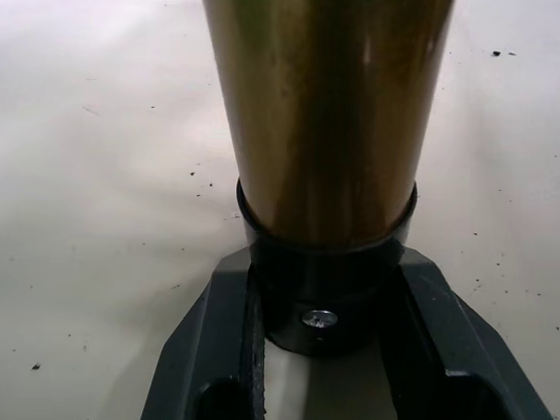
- closer to viewer the surface at (133, 230) vs the surface at (174, 347): the surface at (174, 347)
- 3D dist the surface at (174, 347) to the surface at (515, 308): 8.1cm
- dist the surface at (283, 362) to the surface at (96, 204): 7.3cm
- the surface at (46, 336) depth value: 9.4cm
- the surface at (298, 321)-to-surface at (96, 204) depth gap: 4.3cm
- Euclidean distance the surface at (46, 336) to the surface at (298, 321): 6.3cm
